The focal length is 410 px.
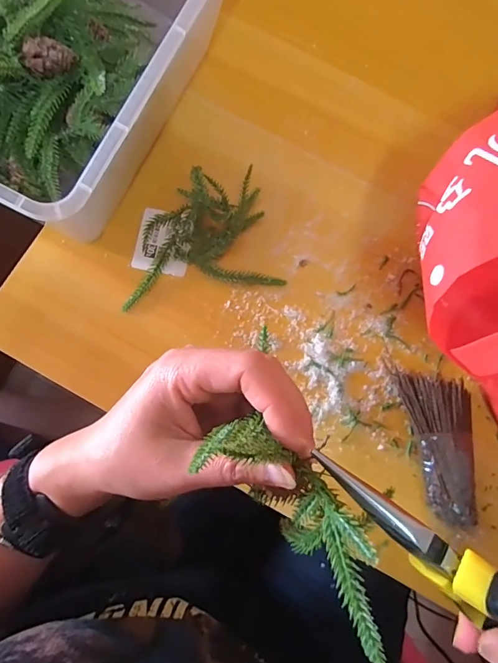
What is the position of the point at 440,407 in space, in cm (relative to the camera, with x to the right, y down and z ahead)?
(15.5, 6.2, 33.6)

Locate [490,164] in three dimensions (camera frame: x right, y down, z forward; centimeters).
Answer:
(13.8, -9.5, 23.6)

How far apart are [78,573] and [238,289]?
0.275 m

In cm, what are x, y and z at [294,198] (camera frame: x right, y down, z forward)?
(4.2, -12.4, 38.4)

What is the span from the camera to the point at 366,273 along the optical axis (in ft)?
1.235

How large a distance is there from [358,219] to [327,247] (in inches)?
1.61

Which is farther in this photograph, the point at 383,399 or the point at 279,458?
the point at 383,399

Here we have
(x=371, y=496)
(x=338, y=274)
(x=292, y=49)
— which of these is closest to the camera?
(x=371, y=496)

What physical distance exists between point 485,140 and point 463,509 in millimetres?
263

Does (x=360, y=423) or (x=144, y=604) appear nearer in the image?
(x=144, y=604)

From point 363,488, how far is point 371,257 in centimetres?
26.3

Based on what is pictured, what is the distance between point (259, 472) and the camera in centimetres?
17.4

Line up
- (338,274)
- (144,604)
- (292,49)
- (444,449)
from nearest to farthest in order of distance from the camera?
(144,604)
(444,449)
(338,274)
(292,49)

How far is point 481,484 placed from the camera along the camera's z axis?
34.9 cm

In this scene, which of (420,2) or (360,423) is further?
(420,2)

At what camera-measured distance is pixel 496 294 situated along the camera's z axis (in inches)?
10.10

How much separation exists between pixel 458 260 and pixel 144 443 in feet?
0.617

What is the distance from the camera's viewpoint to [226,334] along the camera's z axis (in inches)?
14.17

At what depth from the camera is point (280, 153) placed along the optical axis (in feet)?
1.282

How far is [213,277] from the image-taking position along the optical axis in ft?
1.205

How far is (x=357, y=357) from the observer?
36.0 cm

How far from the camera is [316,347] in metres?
0.360

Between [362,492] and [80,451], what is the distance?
5.22 inches
